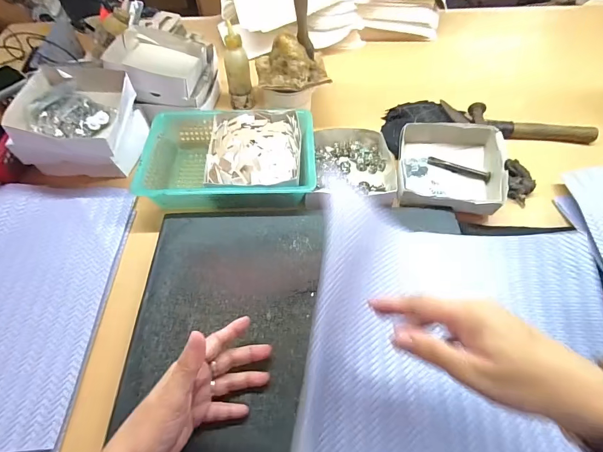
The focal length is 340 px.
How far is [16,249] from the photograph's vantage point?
0.44 meters

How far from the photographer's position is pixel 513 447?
32.1 centimetres

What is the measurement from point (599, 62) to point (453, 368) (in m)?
0.97

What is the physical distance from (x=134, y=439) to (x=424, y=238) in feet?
1.21

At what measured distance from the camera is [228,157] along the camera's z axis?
0.47 meters

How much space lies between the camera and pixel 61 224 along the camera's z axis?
463mm

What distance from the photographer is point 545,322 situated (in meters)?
0.39

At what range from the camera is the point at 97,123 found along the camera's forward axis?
0.48 metres

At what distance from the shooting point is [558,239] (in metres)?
0.41

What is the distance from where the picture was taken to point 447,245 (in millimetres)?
439

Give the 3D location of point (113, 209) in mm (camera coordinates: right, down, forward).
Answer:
(-269, -24, 488)

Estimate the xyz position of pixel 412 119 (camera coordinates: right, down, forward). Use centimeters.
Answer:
(19.5, -18.8, 60.4)

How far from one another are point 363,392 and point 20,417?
33.9 centimetres

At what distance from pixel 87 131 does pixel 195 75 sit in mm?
204

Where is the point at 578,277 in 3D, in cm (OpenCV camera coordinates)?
(31.5, 5.9, 38.9)

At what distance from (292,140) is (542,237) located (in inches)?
13.75

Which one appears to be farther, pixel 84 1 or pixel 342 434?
pixel 84 1

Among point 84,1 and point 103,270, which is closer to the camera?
point 103,270

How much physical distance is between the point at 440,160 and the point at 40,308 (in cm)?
58.3

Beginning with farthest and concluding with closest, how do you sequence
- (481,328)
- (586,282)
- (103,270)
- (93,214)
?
(93,214), (103,270), (586,282), (481,328)

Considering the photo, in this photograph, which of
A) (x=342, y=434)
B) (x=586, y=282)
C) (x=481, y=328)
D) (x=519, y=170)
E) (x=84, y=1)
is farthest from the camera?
(x=84, y=1)

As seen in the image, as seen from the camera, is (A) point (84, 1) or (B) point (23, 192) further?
(A) point (84, 1)

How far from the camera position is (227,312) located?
0.40 meters
